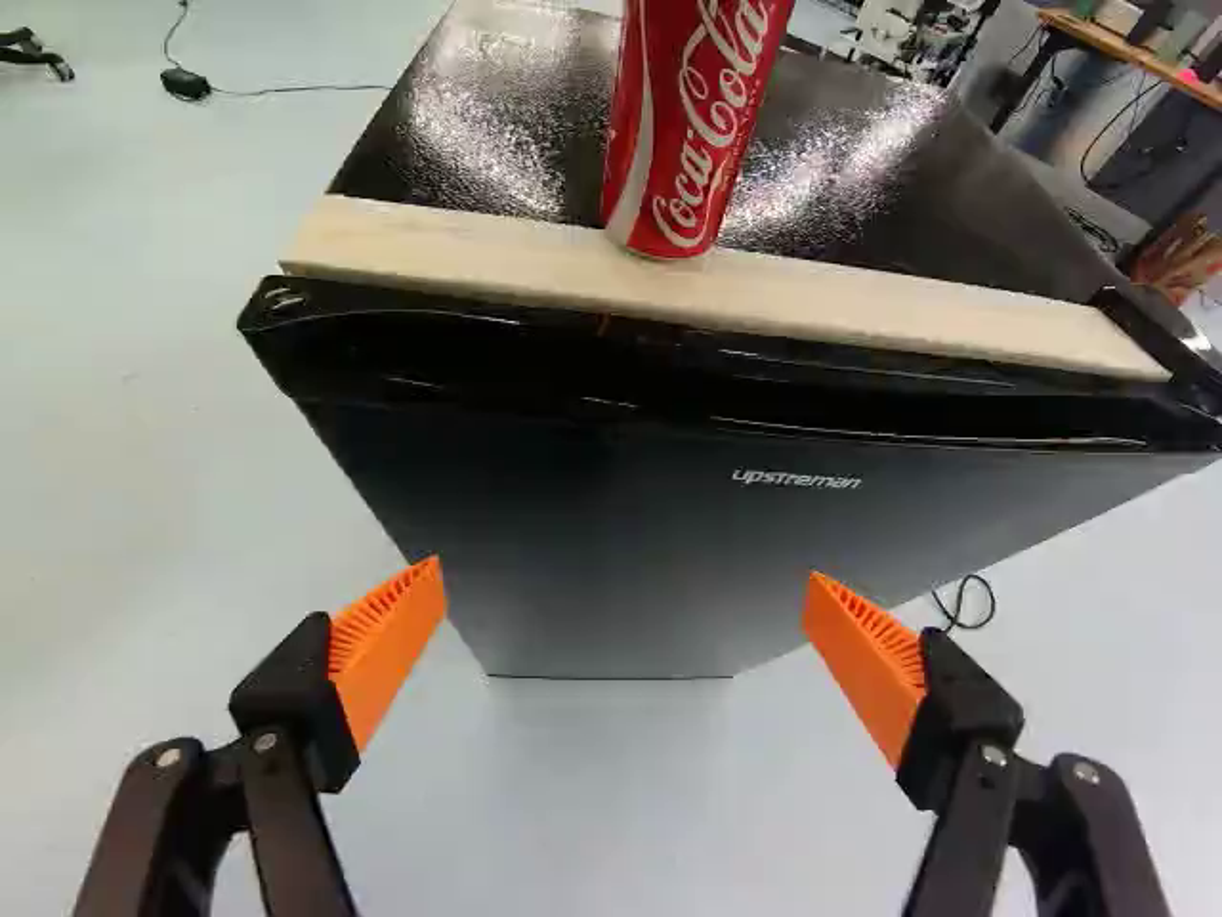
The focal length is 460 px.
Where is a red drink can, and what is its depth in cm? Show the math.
Pixel: (695, 125)
Edge pixels: (611, 115), (751, 133)
Span in pixels = √((751 - 611)² + (133 - 115)²) = 141 px
Physical span ≈ 5.7 cm
Distance = focal length × physical span / span in pixels = 460 × 5.7 / 141 = 18.6 cm
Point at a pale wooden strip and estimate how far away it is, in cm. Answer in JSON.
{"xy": [707, 291], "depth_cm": 21.1}
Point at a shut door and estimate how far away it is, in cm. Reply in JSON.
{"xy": [632, 526], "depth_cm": 29.1}
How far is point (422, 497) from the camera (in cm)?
25.9
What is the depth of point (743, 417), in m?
0.210
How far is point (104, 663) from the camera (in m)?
0.725
